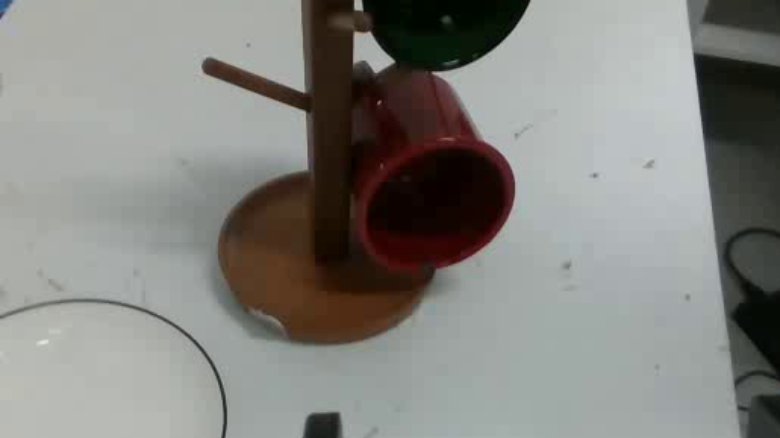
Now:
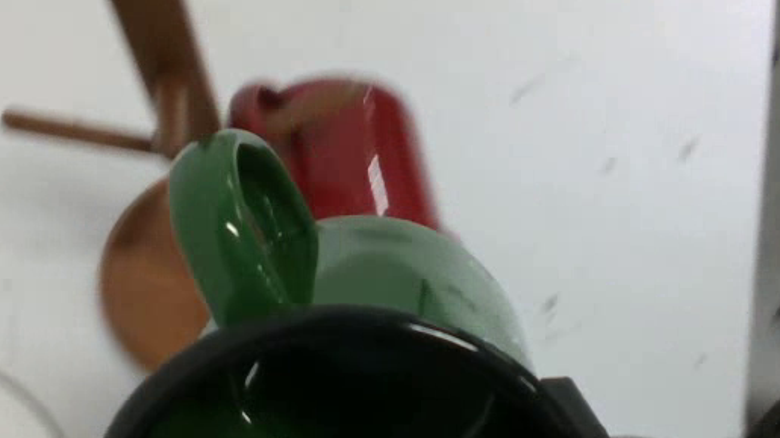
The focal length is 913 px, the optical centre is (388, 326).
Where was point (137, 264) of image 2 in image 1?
[245, 245]
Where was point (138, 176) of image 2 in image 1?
[233, 197]
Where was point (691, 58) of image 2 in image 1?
[640, 110]
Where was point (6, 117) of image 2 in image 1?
[205, 65]
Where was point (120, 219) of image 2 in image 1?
[231, 213]
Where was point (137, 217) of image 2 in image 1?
[241, 214]
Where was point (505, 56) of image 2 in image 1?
[502, 113]
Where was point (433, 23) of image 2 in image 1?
hidden
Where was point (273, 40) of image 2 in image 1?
hidden
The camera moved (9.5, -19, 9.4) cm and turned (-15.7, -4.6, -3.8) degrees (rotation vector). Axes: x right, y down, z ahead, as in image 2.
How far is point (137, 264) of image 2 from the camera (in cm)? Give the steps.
Match in image 1: (245, 245)
Lens distortion: small
Without the rotation = (245, 245) rotated by (15.7, 4.6, 3.8) degrees = (327, -26)
Disparity in y = -26 - 264 = -290 px
Pixels from centre = -26 - 326 = -352 px
Depth = (focal length * move down - pixels from centre * move ahead) / disparity = (913 * (-19) - (-352) * 9.4) / (-290) = (-17347 - (-3308.8)) / (-290) = -14038.2 / (-290) = 48.4 cm
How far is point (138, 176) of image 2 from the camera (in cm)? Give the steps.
Match in image 1: (233, 197)
Lens distortion: small
Without the rotation = (233, 197) rotated by (15.7, 4.6, 3.8) degrees = (317, -81)
Disparity in y = -81 - 176 = -257 px
Pixels from centre = -81 - 326 = -407 px
Depth = (focal length * move down - pixels from centre * move ahead) / disparity = (913 * (-19) - (-407) * 9.4) / (-257) = (-17347 - (-3825.8)) / (-257) = -13521.2 / (-257) = 52.6 cm
